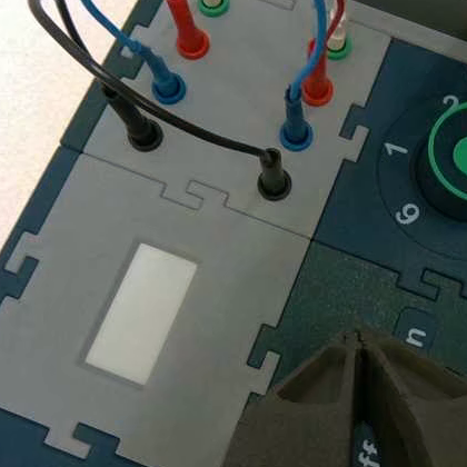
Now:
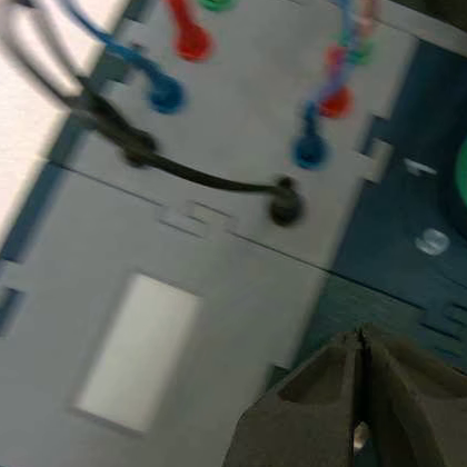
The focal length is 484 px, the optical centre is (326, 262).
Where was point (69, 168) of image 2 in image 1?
[81, 151]
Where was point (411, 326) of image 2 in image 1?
[388, 288]
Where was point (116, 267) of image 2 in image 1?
[122, 238]
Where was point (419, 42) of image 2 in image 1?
[392, 40]
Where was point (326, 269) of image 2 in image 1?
[309, 238]
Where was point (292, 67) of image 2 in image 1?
[280, 62]
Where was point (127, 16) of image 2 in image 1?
[133, 21]
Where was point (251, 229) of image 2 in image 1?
[242, 203]
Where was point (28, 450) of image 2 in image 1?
[42, 400]
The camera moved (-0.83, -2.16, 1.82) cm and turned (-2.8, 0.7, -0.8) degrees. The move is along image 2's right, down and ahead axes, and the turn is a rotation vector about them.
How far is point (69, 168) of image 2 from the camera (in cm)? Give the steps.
In image 1: (81, 151)
Lens distortion: small
With the camera's turn undone = (81, 151) rotated by (2.8, -0.7, 0.8) degrees = (72, 121)
Disparity in y = 121 - 168 = -47 px
Pixels from centre = 121 - 262 = -141 px
Depth = (focal length · move down - pixels from centre · move ahead) / disparity = (484 · (-2.16) - (-141) · 1.82) / (-47) = (-1045.44 - (-256.62)) / (-47) = -788.82 / (-47) = 16.8 cm
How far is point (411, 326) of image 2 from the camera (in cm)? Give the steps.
In image 1: (388, 288)
Lens distortion: small
With the camera's turn undone = (388, 288) rotated by (2.8, -0.7, 0.8) degrees = (382, 265)
Disparity in y = 265 - 326 = -61 px
Pixels from centre = 265 - 262 = 3 px
Depth = (focal length · move down - pixels from centre · move ahead) / disparity = (484 · (-2.16) - 3 · 1.82) / (-61) = (-1045.44 - 5.46) / (-61) = -1050.9 / (-61) = 17.2 cm
